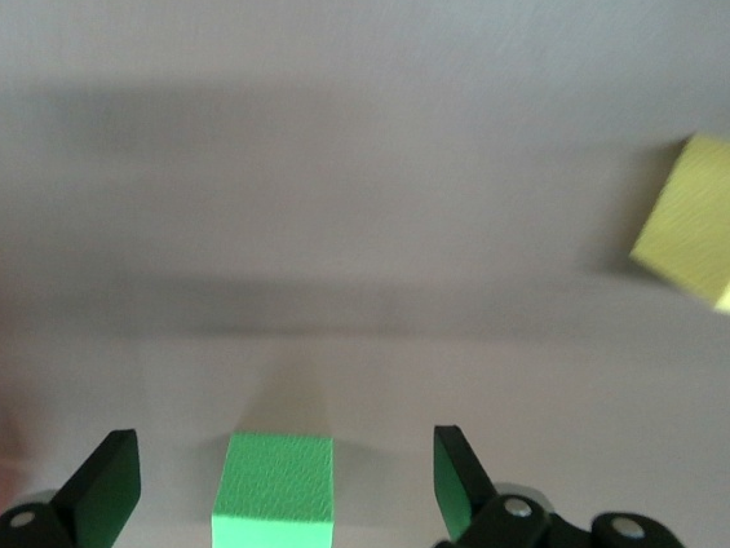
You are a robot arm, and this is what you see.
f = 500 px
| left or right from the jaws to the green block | Left |
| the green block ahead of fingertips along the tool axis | 86 mm |
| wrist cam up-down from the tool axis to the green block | 74 mm down |
